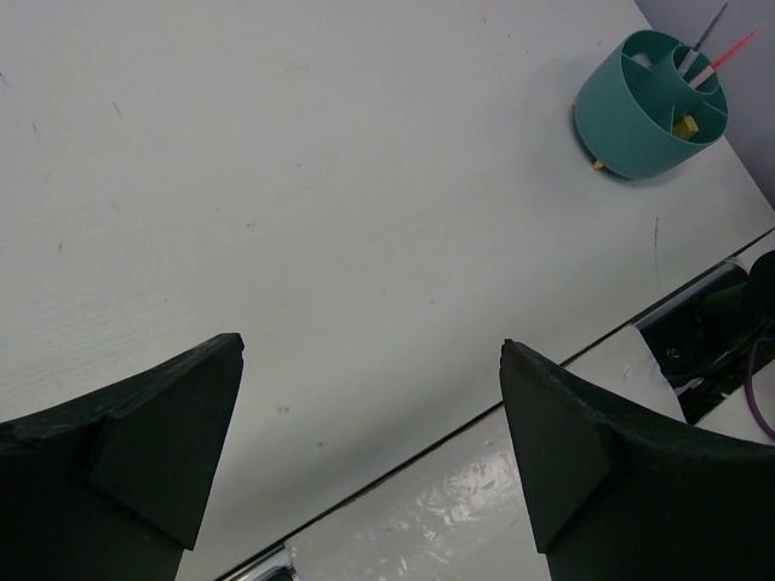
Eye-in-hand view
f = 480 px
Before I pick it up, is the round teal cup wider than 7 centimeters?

Yep

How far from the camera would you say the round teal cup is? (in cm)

47.8 centimeters

